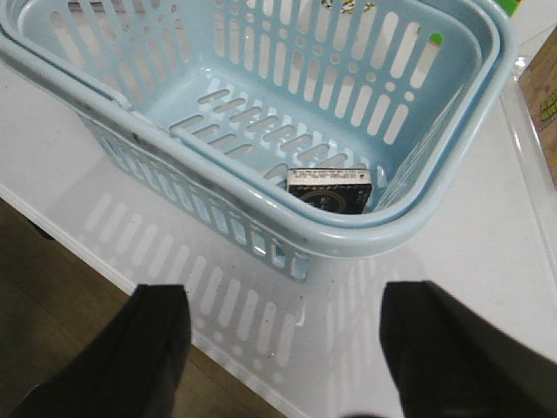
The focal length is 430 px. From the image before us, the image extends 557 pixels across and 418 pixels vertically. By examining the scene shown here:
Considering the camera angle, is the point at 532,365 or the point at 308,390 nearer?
the point at 532,365

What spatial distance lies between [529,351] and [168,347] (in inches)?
2.73

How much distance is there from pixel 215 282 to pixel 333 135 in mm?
198

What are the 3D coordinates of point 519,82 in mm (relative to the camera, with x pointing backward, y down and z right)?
(-510, -138, 287)

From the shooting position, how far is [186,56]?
0.47 m

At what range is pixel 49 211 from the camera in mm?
408

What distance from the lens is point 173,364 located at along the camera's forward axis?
9.4 centimetres

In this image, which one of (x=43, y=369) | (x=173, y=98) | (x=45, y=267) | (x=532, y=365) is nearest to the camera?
(x=532, y=365)

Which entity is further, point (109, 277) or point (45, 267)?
point (45, 267)

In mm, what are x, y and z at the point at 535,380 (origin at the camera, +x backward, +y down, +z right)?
(-70, 29, 42)

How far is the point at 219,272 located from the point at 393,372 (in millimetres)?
297

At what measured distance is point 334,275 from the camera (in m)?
0.39

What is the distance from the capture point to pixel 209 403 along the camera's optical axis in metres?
1.05

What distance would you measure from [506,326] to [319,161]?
0.741 feet

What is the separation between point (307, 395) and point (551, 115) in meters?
0.37

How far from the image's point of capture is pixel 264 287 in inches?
15.07

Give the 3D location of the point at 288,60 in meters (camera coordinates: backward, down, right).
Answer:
(-0.425, -0.137, 0.013)

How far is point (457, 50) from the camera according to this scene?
1.037 ft

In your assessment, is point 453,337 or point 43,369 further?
point 43,369

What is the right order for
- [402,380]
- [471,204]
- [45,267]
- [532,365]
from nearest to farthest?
[532,365], [402,380], [471,204], [45,267]

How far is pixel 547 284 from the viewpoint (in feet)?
1.30

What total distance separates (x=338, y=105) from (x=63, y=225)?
0.29 metres

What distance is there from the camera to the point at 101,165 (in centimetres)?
43.4
